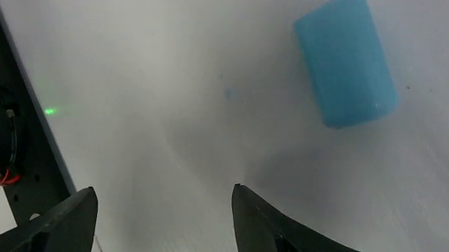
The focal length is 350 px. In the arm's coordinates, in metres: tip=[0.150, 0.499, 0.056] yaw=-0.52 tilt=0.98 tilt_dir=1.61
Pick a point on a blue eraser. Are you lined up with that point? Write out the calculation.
Blue eraser: at (340, 42)
Spot straight below the gripper: (204, 182)
Offset right in the picture ~ 0.064 m
Offset up in the picture ~ 0.056 m
Picture right, in the arm's axes = (cos(yaw), sin(yaw)) = (cos(-0.52), sin(-0.52)) = (0.868, -0.497)
Picture up, in the arm's axes = (-sin(yaw), cos(yaw)) = (0.497, 0.868)
Move = offset right * picture right + offset up * picture up = 0.064 * (0.868, -0.497) + 0.056 * (0.497, 0.868) = (0.083, 0.017) m
Goal = tip + move = (0.150, 0.499) + (0.083, 0.017) = (0.233, 0.516) m
Length of the move = sqrt(0.083**2 + 0.017**2) = 0.085 m
Lined up (within 0.02 m)? 0.085 >= 0.02, so no
